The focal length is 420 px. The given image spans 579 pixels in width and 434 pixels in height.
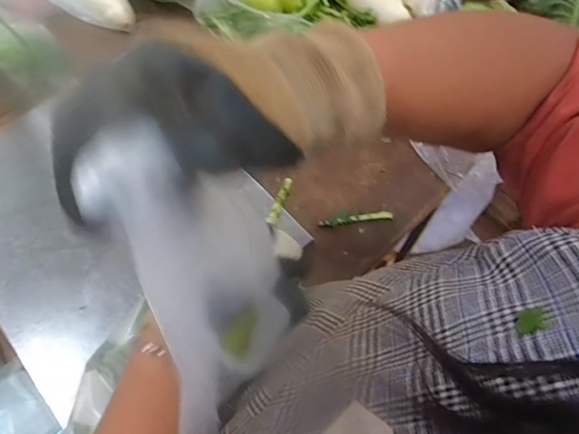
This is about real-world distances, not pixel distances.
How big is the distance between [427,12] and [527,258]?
69.9 centimetres

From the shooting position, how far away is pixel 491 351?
0.669ft

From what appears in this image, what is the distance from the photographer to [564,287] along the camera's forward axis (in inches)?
8.19

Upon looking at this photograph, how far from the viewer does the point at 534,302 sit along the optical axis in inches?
8.38

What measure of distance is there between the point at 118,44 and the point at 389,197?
690 millimetres

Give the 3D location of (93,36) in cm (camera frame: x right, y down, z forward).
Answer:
(-42.7, -39.5, 93.7)

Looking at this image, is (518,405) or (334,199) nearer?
(518,405)

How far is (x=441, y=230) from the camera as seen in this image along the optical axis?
4.069 ft

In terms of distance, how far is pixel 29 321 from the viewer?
560 millimetres

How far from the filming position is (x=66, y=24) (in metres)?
0.922

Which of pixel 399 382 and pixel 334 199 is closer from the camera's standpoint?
pixel 399 382

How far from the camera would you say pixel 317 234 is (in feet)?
2.408

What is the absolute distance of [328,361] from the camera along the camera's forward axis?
27.4cm

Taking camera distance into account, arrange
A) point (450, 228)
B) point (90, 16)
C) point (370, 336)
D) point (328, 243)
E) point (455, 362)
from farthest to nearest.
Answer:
point (450, 228), point (90, 16), point (328, 243), point (370, 336), point (455, 362)

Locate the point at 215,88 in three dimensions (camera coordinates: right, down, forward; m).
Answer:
(-0.030, -0.053, 0.173)

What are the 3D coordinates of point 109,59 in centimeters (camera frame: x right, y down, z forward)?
(-40.3, -35.5, 96.1)

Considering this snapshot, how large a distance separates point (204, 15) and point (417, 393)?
740 millimetres

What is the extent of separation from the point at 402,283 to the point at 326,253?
43.9cm

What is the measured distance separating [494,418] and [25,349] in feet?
1.849

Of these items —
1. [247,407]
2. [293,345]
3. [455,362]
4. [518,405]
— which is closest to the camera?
[518,405]

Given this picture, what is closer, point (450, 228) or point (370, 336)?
point (370, 336)

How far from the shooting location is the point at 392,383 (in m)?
0.226

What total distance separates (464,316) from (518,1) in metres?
0.854
